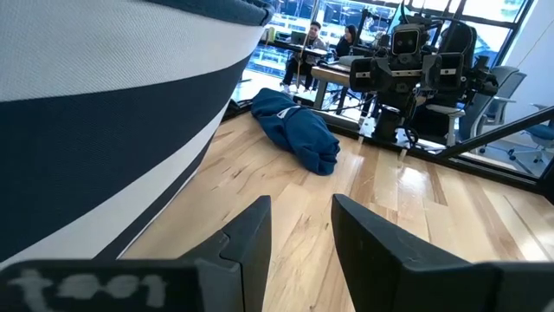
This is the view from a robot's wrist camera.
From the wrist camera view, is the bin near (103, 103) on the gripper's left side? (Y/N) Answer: Y
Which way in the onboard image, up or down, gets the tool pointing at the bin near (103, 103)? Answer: up
